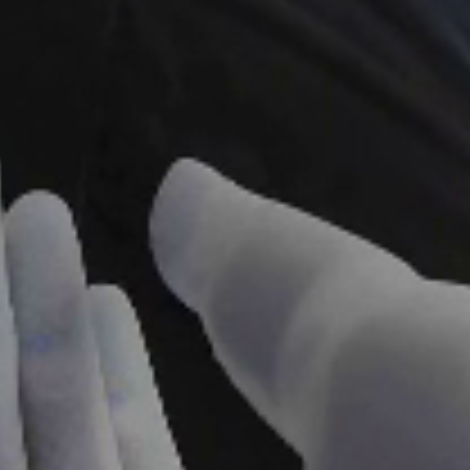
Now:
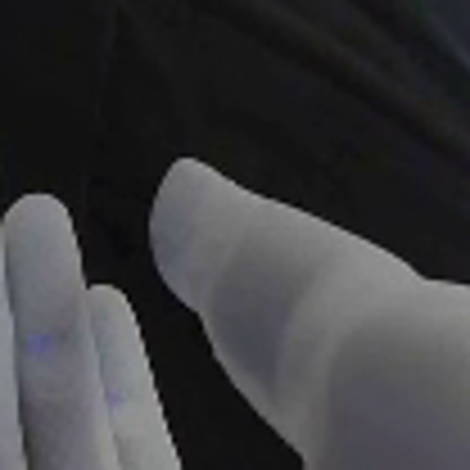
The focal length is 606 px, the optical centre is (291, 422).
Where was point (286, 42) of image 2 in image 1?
[289, 38]
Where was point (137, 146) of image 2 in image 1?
[139, 142]
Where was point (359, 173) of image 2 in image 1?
[359, 170]
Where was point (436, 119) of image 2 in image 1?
[437, 118]
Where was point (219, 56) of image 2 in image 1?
[221, 50]
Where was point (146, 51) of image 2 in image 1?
[149, 44]
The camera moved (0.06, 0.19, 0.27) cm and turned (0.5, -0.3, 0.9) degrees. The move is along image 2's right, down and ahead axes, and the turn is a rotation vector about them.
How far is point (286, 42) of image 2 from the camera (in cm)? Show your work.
In image 1: (289, 38)
Lens distortion: too large to triangulate
Estimated depth ≈ 101.1 cm
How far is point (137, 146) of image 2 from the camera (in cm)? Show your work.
In image 1: (139, 142)
Lens distortion: too large to triangulate
Estimated depth ≈ 78.1 cm
